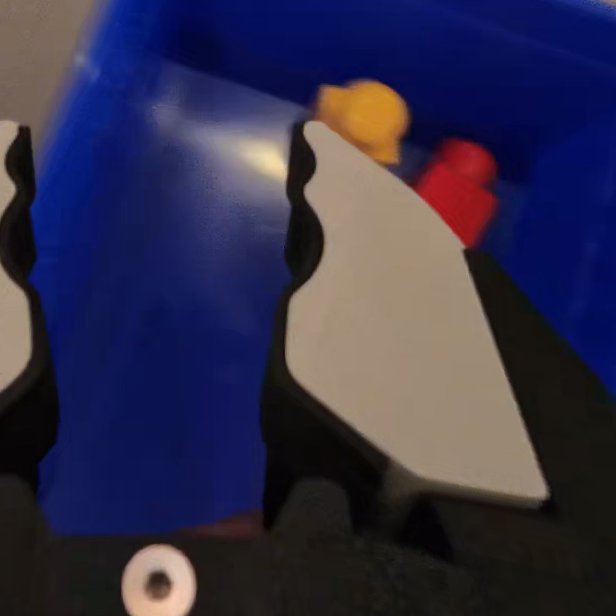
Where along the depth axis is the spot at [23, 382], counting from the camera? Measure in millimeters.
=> 68 millimetres from the camera.
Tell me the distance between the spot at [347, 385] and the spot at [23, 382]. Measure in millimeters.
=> My estimate is 38 millimetres.
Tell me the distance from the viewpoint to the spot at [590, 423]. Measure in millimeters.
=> Approximately 80 millimetres.
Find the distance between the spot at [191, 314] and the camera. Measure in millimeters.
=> Looks like 285 millimetres.
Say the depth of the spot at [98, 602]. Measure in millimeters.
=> Close to 52 millimetres.
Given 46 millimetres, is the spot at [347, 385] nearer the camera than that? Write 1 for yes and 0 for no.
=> 0
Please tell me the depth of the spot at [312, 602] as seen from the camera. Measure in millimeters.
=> Its depth is about 56 millimetres.
